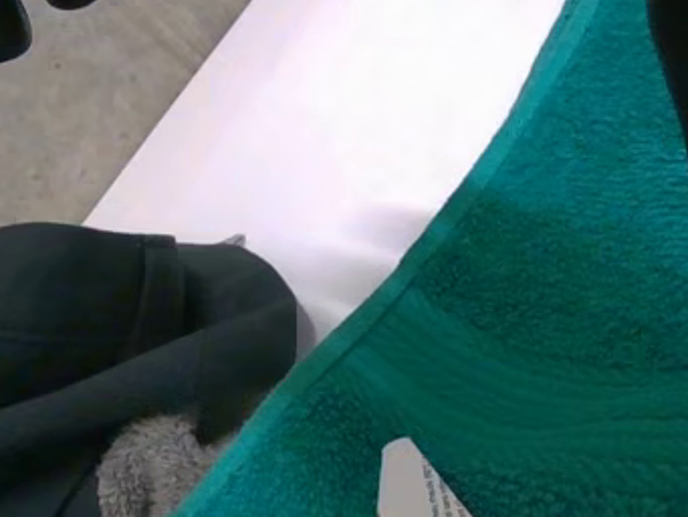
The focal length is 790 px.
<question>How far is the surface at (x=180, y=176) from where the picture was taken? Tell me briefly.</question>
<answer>About 497 mm from the camera.</answer>
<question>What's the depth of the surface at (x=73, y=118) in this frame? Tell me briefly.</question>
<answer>605 mm, roughly.</answer>
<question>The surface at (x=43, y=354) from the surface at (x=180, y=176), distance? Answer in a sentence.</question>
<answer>I'd say 273 mm.</answer>
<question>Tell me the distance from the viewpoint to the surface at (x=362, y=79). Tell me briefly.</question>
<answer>Looks like 383 mm.</answer>
